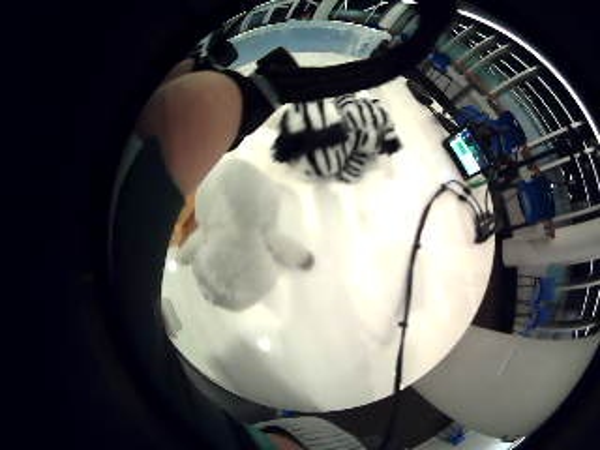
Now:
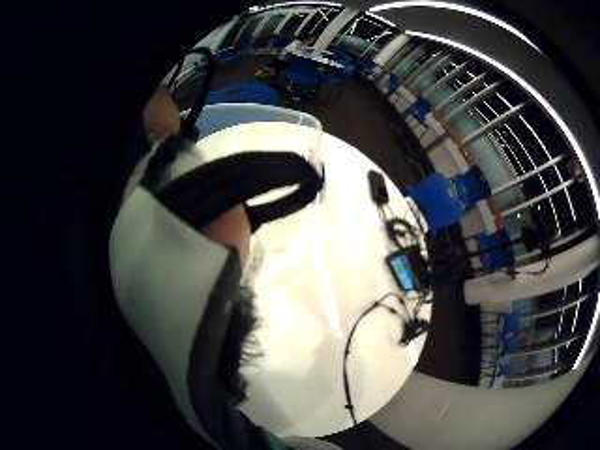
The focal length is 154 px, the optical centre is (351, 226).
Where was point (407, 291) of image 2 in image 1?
[473, 178]
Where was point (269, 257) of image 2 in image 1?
hidden
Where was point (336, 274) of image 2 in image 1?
hidden
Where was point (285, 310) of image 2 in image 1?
hidden
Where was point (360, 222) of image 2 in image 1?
[413, 108]
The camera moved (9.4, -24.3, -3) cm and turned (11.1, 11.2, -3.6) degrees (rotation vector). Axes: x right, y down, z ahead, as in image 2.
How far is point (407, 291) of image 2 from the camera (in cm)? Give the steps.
In image 1: (473, 178)
Lens distortion: too large to triangulate
Depth ≈ 42.6 cm
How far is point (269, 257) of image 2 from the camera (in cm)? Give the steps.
In image 1: hidden, so can't triangulate
Depth ≈ 28.6 cm
